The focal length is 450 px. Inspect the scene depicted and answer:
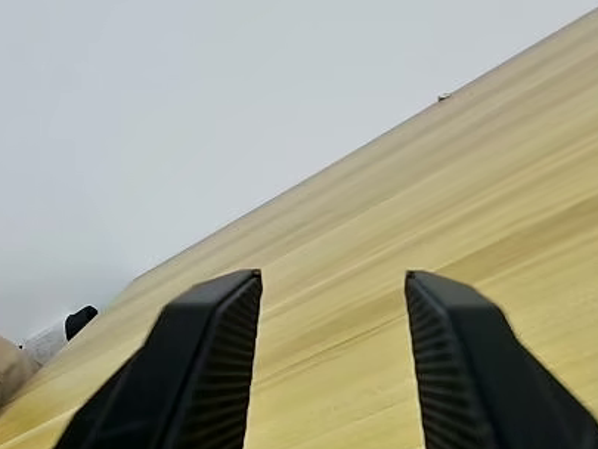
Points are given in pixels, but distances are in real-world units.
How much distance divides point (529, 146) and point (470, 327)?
13.52 inches

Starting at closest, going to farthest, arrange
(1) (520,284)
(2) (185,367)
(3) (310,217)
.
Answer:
(2) (185,367) → (1) (520,284) → (3) (310,217)

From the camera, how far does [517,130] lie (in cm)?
40.6

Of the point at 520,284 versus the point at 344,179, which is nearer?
the point at 520,284

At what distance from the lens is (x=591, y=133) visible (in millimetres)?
321

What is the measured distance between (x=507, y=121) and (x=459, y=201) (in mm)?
148

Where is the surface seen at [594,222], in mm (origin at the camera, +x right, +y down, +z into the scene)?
(156, -1, 231)

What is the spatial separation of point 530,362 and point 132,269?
84.9 cm

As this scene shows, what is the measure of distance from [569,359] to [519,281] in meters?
0.063

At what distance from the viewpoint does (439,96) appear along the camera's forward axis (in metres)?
0.656

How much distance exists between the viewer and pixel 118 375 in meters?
0.064

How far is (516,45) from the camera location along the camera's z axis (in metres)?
0.615

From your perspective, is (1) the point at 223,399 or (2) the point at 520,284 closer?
(1) the point at 223,399

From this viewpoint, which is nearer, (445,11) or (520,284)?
(520,284)

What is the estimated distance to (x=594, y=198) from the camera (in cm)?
24.9

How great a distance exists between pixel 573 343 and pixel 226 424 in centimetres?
15.6

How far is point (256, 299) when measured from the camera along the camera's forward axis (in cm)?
9.3

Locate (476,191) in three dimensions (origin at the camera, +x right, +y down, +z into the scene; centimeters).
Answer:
(13.9, -2.6, 34.7)

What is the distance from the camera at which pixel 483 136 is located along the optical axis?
439 mm

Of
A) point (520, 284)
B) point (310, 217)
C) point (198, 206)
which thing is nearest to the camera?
point (520, 284)

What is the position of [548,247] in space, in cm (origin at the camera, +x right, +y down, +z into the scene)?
(13.3, 1.2, 23.4)

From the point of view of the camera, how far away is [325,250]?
0.417m

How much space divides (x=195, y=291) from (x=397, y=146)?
531 mm
